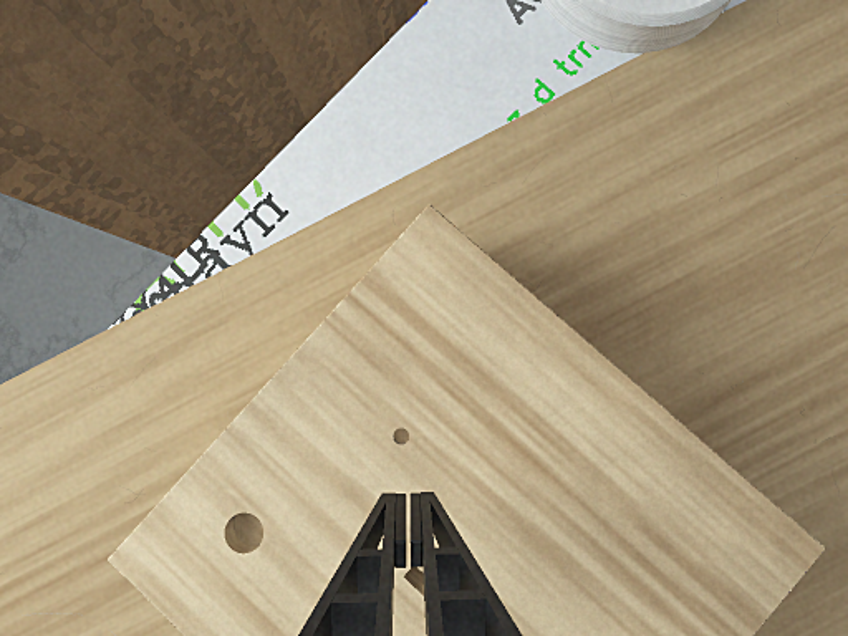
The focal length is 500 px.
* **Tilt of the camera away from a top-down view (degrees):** 4 deg
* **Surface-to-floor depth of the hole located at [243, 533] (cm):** 0.7cm
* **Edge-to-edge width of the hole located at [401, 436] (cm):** 0.5cm
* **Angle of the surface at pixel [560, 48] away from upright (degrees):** 90 deg
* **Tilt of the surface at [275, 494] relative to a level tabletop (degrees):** 0 deg
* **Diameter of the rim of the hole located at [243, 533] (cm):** 1.1cm
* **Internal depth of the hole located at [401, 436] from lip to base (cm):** 0.3cm
